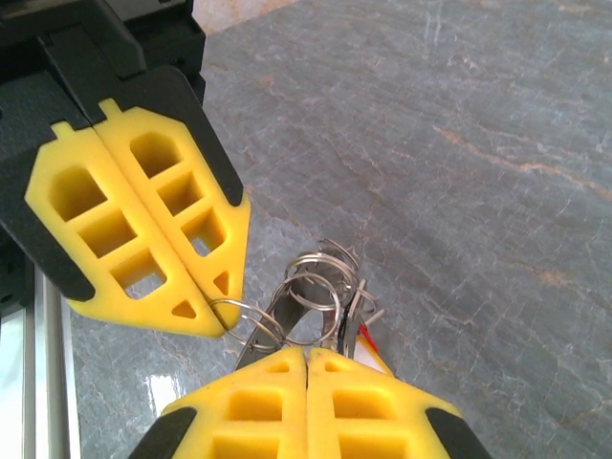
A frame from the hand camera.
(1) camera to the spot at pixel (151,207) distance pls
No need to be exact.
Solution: 4 in from the camera.
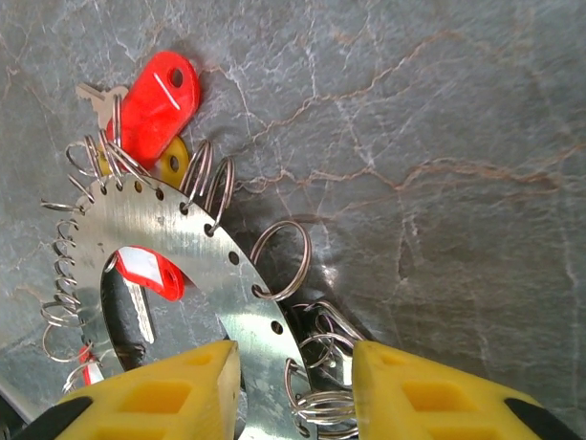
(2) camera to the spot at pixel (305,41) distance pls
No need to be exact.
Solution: 4 in from the camera.
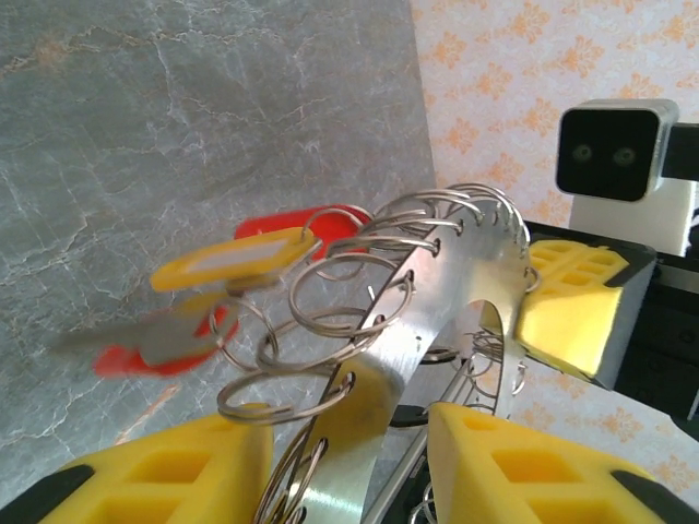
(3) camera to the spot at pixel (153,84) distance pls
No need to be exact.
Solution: 9 in from the camera.
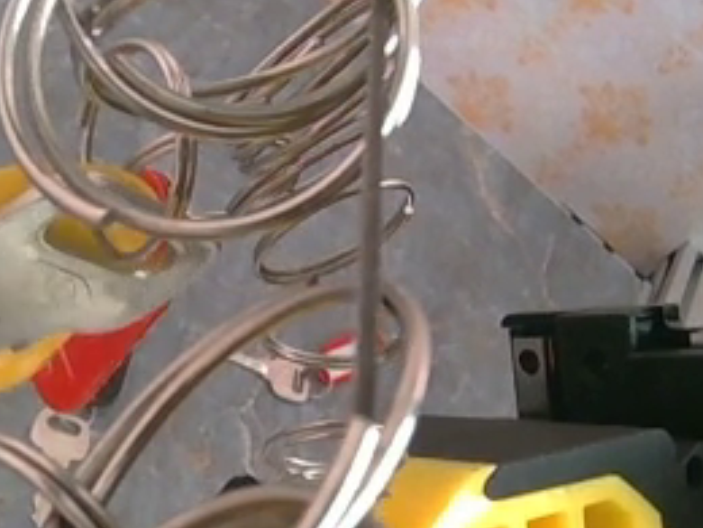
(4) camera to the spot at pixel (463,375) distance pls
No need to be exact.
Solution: 23 in from the camera.
